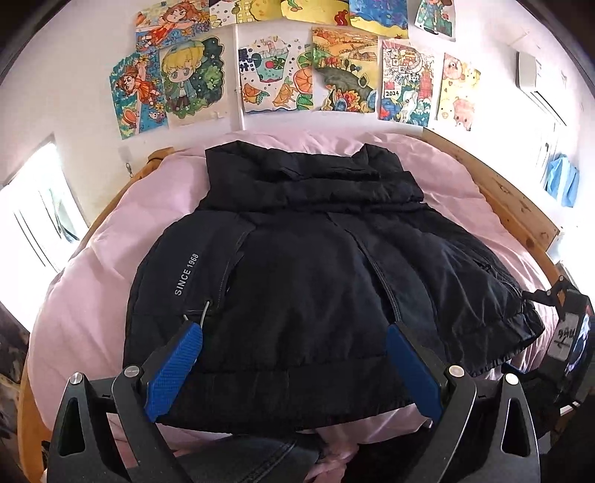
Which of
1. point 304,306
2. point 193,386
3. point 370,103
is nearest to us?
point 193,386

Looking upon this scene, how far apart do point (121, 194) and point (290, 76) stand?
2.266 feet

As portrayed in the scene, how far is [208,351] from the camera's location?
0.189 meters

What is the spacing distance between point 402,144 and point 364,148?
0.245m

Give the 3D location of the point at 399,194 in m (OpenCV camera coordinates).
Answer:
(0.216, -0.130, 0.420)

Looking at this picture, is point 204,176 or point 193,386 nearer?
point 193,386

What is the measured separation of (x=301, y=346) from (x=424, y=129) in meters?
1.008

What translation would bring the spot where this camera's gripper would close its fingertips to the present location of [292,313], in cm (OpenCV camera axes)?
(-0.2, 2.1, 8.9)

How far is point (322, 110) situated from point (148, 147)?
0.738m

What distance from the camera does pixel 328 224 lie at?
0.347m

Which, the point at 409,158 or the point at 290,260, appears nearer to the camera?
the point at 290,260

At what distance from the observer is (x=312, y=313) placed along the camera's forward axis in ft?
0.725

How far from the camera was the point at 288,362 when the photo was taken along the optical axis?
18.7 centimetres

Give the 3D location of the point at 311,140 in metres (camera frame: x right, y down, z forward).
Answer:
(0.054, -0.378, 0.667)

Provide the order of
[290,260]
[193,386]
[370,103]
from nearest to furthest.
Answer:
1. [193,386]
2. [290,260]
3. [370,103]

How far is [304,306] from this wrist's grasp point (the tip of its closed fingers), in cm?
9.7

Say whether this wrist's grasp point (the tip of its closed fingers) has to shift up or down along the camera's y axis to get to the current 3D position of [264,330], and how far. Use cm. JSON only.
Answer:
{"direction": "down", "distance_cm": 3.4}

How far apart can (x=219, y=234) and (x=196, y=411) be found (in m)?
0.226

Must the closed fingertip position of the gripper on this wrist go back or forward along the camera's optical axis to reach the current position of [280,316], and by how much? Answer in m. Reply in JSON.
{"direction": "forward", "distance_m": 0.086}

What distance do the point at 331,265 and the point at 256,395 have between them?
0.167 metres

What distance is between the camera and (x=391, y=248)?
1.032 feet

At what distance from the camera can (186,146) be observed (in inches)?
30.56

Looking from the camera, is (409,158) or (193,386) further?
(409,158)

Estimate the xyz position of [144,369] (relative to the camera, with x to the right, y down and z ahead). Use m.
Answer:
(-0.058, 0.043, 0.066)

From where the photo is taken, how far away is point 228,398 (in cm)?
16.2

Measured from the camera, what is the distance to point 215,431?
0.145 meters

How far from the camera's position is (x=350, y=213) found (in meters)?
0.395
